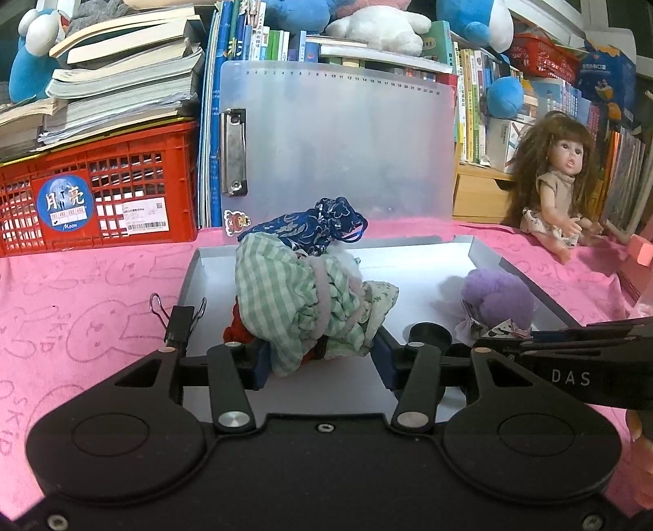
Locate a navy patterned pouch with one point.
=> (323,225)
Locate a red crate with one point.
=> (102,192)
Give a pixel on a shallow white box, and its distance along the optical axis in millimetres.
=> (502,262), 279 mm
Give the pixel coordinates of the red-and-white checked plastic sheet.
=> red-and-white checked plastic sheet not visible
